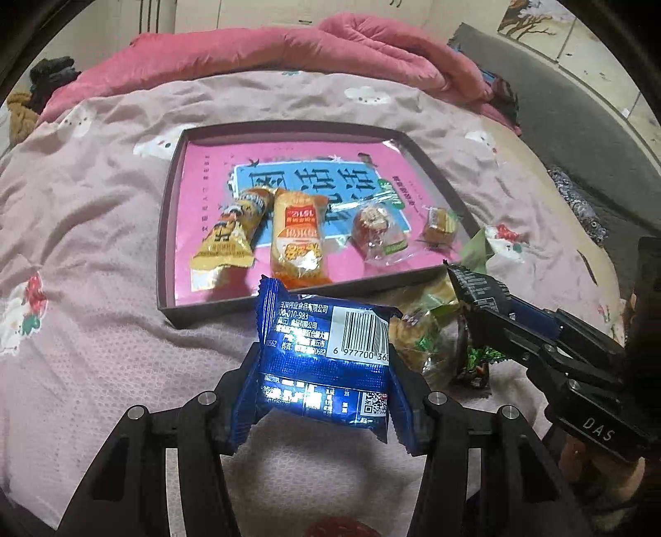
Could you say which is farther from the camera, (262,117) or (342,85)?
(342,85)

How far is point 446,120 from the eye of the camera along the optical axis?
46.0 cm

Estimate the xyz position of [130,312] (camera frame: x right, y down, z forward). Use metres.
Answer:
(-0.135, 0.021, 0.138)

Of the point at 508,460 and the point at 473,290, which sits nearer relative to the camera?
the point at 508,460

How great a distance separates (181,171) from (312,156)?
5.97 inches

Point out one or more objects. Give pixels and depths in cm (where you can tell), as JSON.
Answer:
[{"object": "glossy pink sheet", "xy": [206, 161], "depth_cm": 23.6}, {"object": "shallow tray", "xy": [165, 231], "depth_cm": 16.4}, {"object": "clear-wrapped sweet", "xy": [374, 229]}, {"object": "orange packet", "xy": [295, 244], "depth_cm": 17.7}, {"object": "bed", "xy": [103, 227]}, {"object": "yellow packet", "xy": [227, 240], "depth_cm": 14.8}]

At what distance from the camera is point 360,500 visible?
0.12 meters

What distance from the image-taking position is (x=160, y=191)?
0.647 ft

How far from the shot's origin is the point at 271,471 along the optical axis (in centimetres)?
12.3

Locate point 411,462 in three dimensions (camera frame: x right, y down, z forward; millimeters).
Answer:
(60, 125, 138)

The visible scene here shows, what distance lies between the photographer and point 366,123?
0.33m

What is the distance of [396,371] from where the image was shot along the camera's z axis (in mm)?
93

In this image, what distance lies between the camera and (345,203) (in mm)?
247

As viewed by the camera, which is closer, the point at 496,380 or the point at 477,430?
the point at 477,430

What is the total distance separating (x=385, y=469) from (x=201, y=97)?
0.51 meters

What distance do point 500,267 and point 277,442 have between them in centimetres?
28.8

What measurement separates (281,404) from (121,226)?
215mm

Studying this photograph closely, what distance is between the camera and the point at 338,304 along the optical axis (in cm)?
10.6
